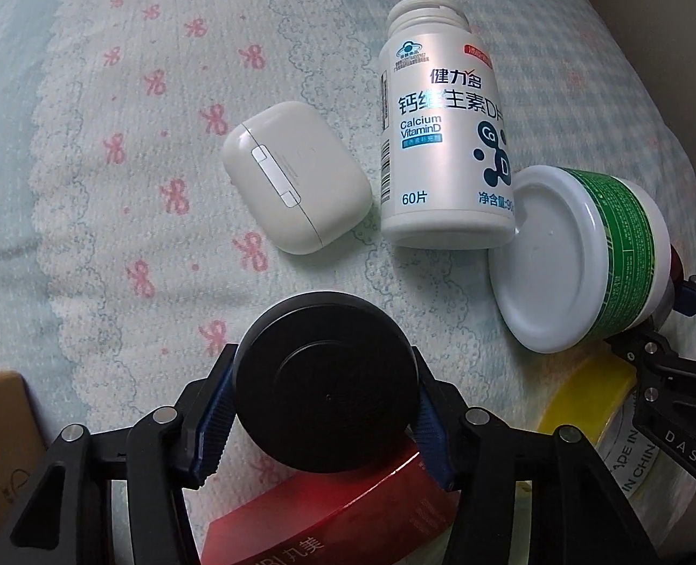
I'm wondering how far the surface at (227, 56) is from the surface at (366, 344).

12 cm

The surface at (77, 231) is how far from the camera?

9 cm

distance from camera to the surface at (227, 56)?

11 cm

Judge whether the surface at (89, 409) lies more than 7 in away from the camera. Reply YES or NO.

NO

